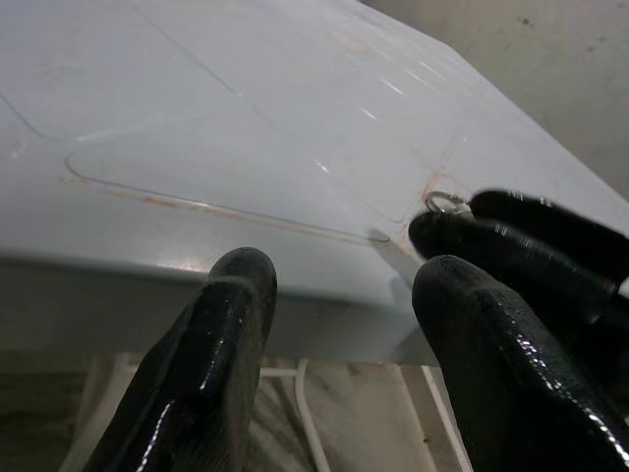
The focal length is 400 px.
The camera is separated from the spot at (413, 407) by 107 centimeters.
The camera is separated from the spot at (142, 215) by 12 centimeters.
The camera is separated from the spot at (46, 108) by 14 centimeters.
The camera is separated from the spot at (330, 243) by 15 centimeters.
